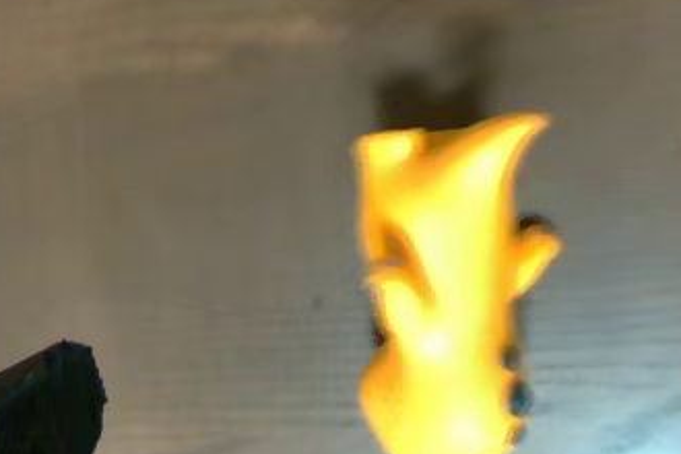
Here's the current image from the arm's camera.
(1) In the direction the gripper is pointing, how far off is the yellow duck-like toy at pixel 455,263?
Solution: Close to 12.7 centimeters.
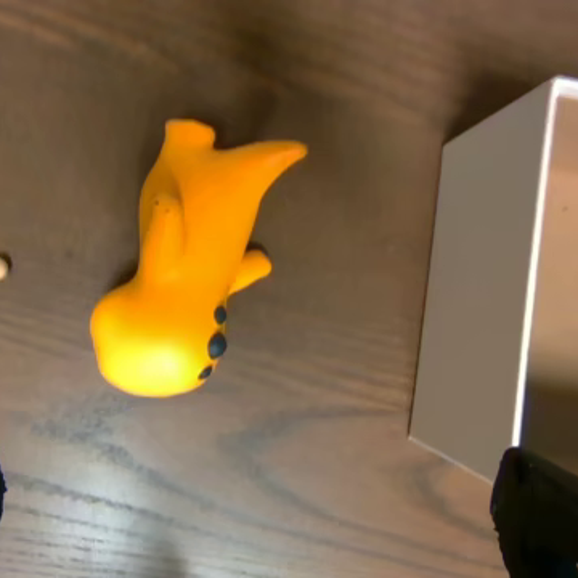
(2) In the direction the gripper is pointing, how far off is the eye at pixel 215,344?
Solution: Close to 14.4 centimeters.
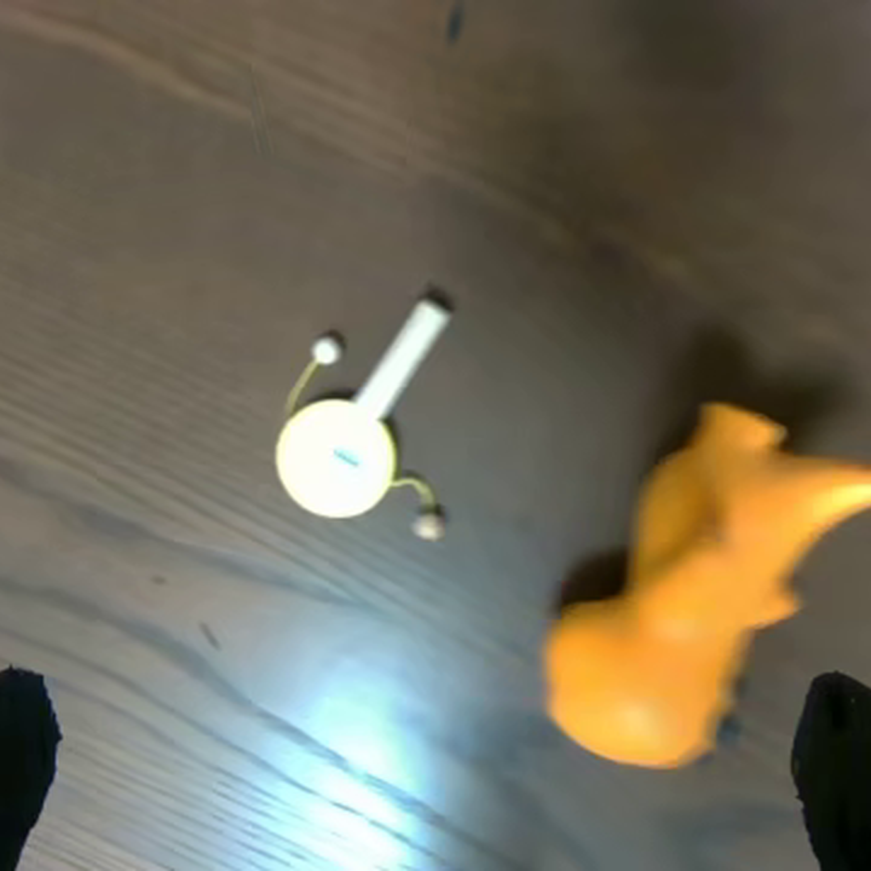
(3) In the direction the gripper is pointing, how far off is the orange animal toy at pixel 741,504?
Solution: Close to 16.4 centimeters.
